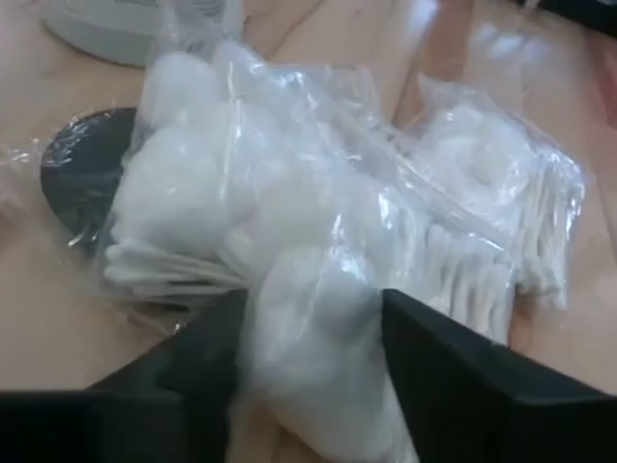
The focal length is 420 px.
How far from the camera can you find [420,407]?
0.277ft

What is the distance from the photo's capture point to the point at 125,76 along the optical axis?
7.46 inches

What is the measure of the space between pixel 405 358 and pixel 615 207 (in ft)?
0.696

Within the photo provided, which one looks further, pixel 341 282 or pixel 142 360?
pixel 341 282

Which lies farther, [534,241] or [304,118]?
[534,241]

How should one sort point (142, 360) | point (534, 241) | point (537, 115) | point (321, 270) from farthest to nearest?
1. point (537, 115)
2. point (534, 241)
3. point (321, 270)
4. point (142, 360)

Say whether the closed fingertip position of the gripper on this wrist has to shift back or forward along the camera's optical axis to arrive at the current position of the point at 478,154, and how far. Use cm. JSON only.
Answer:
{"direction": "forward", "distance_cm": 6.1}

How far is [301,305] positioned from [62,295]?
0.075 meters

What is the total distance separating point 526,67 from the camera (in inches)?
13.15

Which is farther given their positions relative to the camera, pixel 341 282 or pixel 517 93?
pixel 517 93

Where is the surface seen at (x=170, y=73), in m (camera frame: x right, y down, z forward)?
(-0.041, -0.047, 0.122)

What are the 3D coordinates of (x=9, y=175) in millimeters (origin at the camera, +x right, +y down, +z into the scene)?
(-105, -20, 138)

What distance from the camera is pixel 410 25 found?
1.064ft

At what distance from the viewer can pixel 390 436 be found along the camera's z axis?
0.105 m

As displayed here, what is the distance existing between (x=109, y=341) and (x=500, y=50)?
35.5 centimetres

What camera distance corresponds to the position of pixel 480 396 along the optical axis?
0.214 ft

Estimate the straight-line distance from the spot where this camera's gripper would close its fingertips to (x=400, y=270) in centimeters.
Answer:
2.6

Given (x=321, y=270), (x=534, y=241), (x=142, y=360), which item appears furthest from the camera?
(x=534, y=241)

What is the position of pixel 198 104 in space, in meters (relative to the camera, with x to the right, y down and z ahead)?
(-0.032, -0.037, 0.120)

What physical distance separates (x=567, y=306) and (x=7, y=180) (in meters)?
0.220

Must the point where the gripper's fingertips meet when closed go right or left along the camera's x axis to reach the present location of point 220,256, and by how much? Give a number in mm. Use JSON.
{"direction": "left", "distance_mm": 25}

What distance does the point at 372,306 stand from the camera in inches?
4.09

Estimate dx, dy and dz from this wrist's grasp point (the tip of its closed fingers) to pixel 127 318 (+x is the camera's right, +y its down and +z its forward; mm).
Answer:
(-56, 6, 10)

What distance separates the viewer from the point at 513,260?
0.495 feet

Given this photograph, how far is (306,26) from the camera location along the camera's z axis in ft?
0.900

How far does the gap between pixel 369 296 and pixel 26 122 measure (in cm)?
14.8
